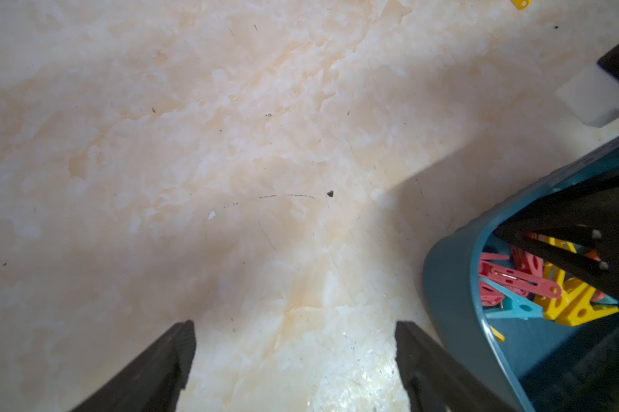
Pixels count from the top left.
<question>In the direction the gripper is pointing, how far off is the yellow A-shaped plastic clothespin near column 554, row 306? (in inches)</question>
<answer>2.7 in in the pointing direction.</answer>
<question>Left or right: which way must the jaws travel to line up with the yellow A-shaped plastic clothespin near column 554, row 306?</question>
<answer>Pretty sure it's right.</answer>
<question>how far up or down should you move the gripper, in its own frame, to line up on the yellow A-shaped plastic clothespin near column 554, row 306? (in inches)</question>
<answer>Shift 2.7 in down.</answer>
